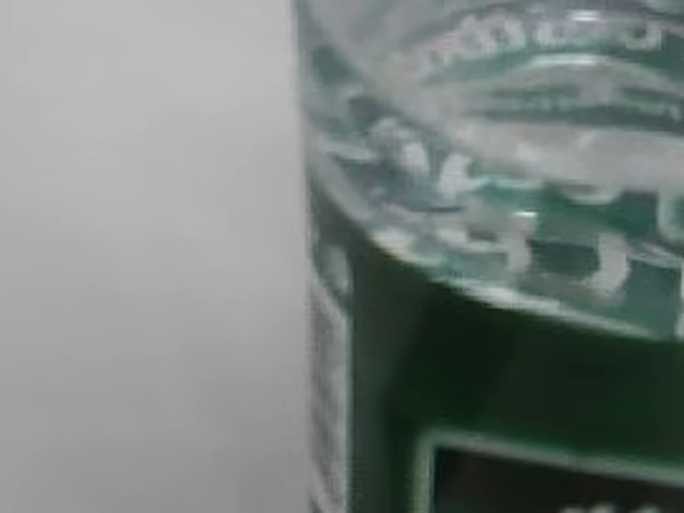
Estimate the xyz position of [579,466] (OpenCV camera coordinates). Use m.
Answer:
(0.018, 0.016, 0.094)

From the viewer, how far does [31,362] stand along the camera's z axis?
0.207m

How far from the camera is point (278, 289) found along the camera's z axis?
22.5 cm

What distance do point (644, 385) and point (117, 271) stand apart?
15.2cm

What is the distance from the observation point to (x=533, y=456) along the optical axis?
0.095 meters

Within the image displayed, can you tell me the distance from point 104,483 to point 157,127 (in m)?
0.100

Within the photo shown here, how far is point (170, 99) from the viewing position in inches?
10.83

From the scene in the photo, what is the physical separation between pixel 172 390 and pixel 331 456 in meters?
0.091

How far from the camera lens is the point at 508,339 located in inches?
3.53

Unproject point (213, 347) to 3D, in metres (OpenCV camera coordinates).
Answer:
(-0.021, 0.015, 0.212)

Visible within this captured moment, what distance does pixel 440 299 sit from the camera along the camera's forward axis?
3.59 inches

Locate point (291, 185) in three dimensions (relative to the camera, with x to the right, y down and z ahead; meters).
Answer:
(-0.010, -0.014, 0.251)

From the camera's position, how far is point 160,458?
19.0 centimetres

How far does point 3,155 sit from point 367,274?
17.3 cm

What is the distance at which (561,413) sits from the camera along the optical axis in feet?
0.301

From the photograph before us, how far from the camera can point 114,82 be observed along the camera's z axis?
28.0 centimetres
